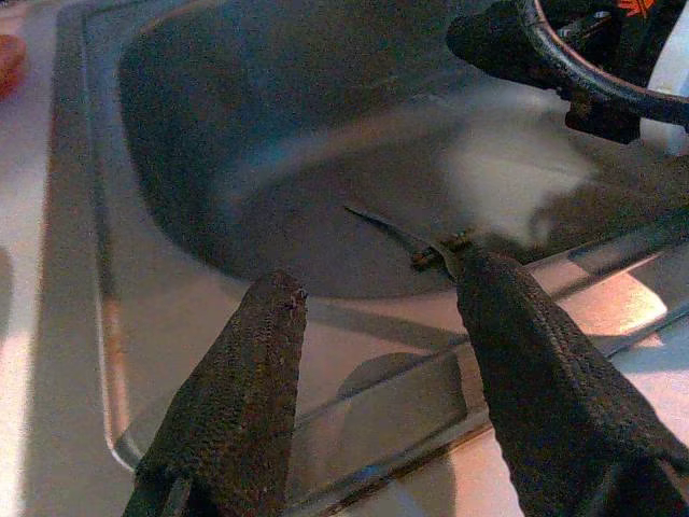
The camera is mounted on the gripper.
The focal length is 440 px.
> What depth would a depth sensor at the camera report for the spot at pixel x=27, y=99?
Approximately 25.6 cm
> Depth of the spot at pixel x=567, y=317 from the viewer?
Approximately 7.4 cm
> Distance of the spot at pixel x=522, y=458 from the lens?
Approximately 7.2 cm
